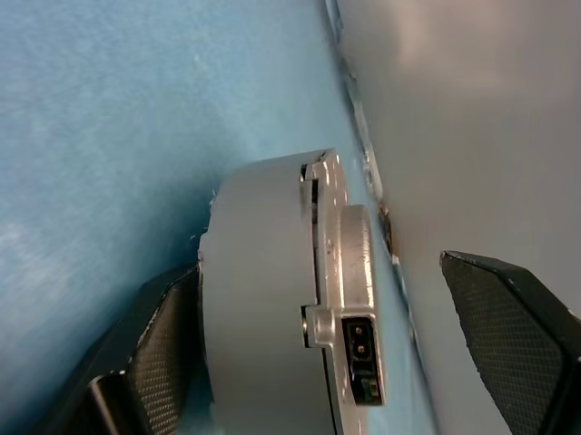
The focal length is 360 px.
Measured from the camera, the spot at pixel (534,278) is 3.0 in away.
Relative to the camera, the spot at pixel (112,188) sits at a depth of 3.9 in.
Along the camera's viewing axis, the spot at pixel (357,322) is 3.3 in out.
